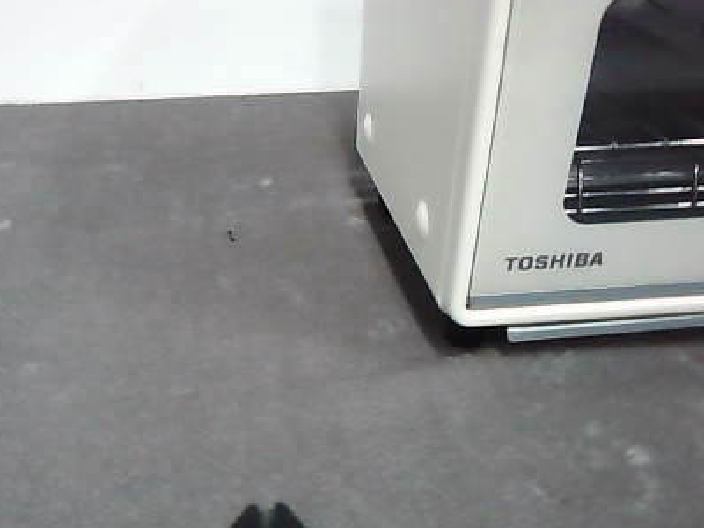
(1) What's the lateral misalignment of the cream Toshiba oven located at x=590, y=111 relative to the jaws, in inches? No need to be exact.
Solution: 5 in right.
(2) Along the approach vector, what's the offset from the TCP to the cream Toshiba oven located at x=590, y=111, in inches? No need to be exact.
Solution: ~8 in.
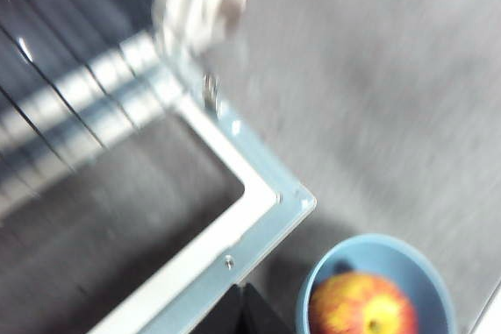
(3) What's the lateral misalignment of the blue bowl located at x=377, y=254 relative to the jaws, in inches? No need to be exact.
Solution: 4 in right.
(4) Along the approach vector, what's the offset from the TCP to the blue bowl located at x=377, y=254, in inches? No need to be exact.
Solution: ~7 in.
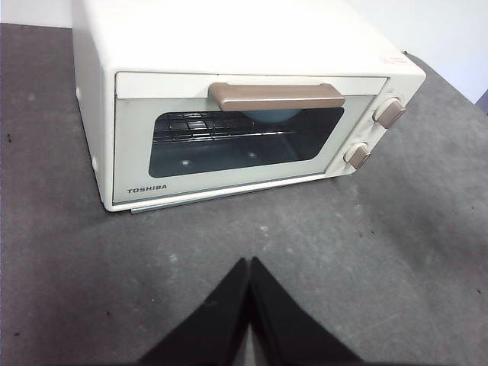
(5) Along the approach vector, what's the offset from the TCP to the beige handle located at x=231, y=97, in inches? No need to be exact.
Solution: ~7 in.
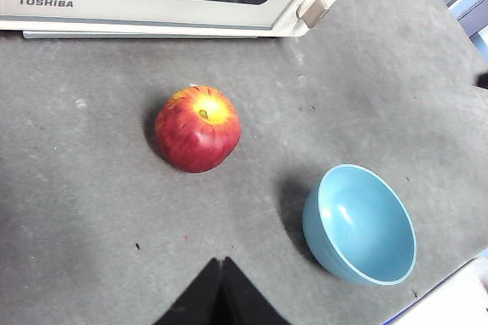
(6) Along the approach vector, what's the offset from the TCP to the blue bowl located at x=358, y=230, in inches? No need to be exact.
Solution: ~11 in.
